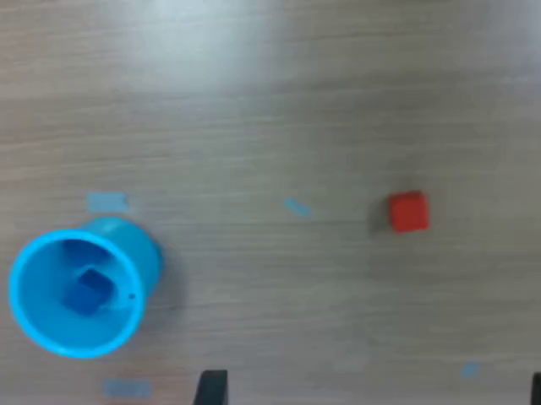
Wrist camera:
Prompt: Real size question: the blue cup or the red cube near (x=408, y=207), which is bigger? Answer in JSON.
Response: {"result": "blue cup"}

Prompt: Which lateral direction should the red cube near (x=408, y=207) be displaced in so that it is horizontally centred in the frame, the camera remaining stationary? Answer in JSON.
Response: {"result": "left"}

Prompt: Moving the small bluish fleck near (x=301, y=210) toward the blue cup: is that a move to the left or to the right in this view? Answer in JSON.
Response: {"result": "left"}

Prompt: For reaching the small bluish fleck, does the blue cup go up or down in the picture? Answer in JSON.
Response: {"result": "up"}

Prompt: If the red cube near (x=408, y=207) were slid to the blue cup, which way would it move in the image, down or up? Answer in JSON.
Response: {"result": "down"}

